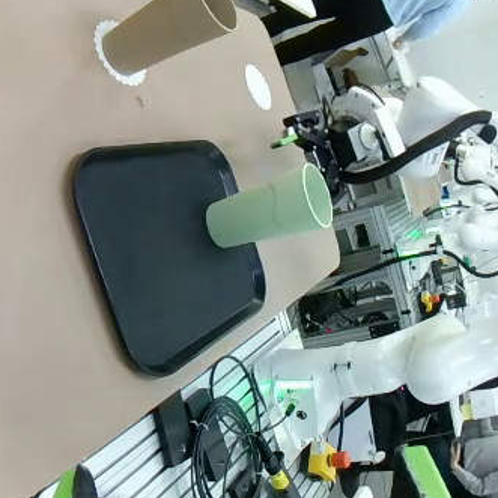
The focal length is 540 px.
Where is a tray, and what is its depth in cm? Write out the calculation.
Pixel: (179, 291)
Endpoints: (139, 146), (205, 347)
Span in the image = √((205 − 139)² + (347 − 146)²) = 212 px
Actual span ≈ 26.4 cm
Distance = focal length × actual span / span in the image = 540 × 26.4 / 212 = 67.2 cm
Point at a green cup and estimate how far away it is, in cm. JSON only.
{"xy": [294, 205], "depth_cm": 67.6}
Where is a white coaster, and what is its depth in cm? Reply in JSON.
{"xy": [258, 83], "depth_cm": 100.7}
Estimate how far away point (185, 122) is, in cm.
75.8
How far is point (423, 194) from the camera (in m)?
2.524
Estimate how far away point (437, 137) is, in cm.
76.2
